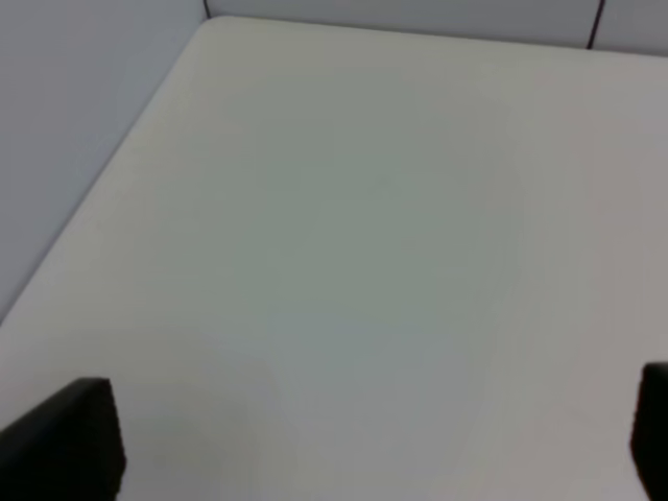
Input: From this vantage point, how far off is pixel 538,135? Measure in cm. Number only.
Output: 55.5
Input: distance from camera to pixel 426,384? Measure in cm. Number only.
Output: 40.7
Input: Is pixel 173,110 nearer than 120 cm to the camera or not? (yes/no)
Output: yes
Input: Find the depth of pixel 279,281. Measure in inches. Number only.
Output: 18.4
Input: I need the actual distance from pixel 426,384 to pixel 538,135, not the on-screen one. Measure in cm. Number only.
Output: 26.4
